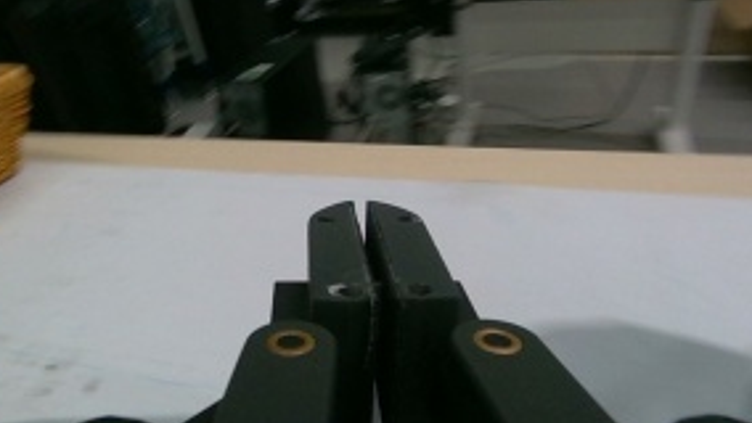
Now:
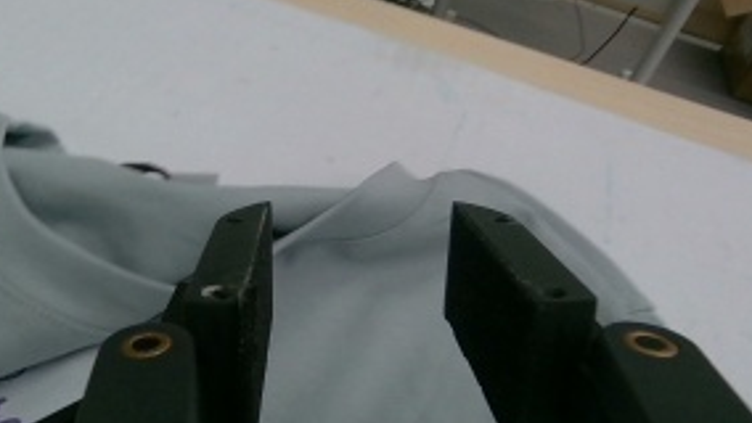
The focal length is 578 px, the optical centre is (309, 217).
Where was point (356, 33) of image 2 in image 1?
[414, 185]
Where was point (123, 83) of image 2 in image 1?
[255, 281]
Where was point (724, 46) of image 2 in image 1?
[751, 55]
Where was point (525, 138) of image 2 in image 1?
[581, 237]
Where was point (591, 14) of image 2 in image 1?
[607, 65]
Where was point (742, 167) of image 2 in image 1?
out of view
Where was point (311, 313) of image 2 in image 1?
out of view
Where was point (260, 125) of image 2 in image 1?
hidden
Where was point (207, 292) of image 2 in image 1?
on the gripper
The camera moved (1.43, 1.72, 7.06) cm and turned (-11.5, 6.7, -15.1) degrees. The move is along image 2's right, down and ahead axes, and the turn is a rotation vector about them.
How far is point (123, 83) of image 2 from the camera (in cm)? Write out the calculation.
Same point in image 1: (255, 281)
Lens distortion: small
Corrected for the turn = (255, 281) rotated by (11.5, -6.7, 15.1) degrees = (186, 140)
Parallax in x = 186 - 123 = 63 px
Pixels from centre = 186 - 309 = -123 px
Depth = (focal length * move right - pixels from centre * move ahead) / parallax = (578 * 1.43 - (-123) * 7.06) / 63 = (826.54 - (-868.38)) / 63 = 1694.92 / 63 = 26.9 cm
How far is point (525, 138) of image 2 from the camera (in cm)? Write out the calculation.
Same point in image 1: (581, 237)
Lens distortion: small
Corrected for the turn = (581, 237) rotated by (11.5, -6.7, 15.1) degrees = (504, 182)
Parallax in y = 182 - 138 = 44 px
Pixels from centre = 182 - 217 = -35 px
Depth = (focal length * move down - pixels from centre * move ahead) / parallax = (578 * 1.72 - (-35) * 7.06) / 44 = (994.16 - (-247.1)) / 44 = 1241.26 / 44 = 28.2 cm
